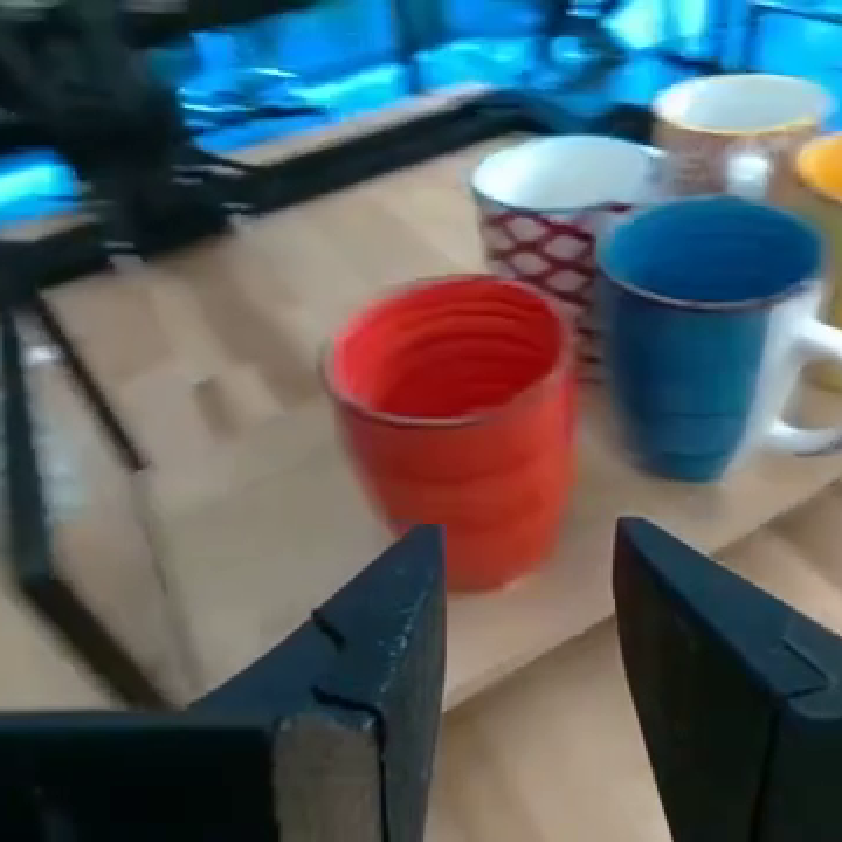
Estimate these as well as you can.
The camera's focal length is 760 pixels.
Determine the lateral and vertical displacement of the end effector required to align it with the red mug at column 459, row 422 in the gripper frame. left: 1.1cm, down: 2.6cm
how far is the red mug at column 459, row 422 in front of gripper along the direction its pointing roughly 12.2cm
